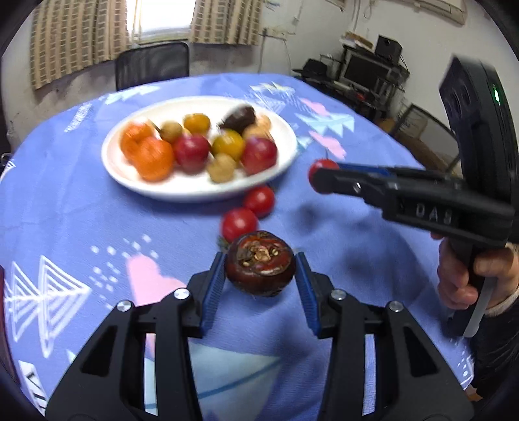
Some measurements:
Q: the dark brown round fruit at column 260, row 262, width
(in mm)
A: about 40 millimetres
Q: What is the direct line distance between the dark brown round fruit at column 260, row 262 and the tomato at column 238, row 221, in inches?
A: about 2.2 inches
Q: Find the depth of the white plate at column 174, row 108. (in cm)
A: about 28.6 centimetres
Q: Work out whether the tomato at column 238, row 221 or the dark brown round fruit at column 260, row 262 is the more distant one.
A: the tomato
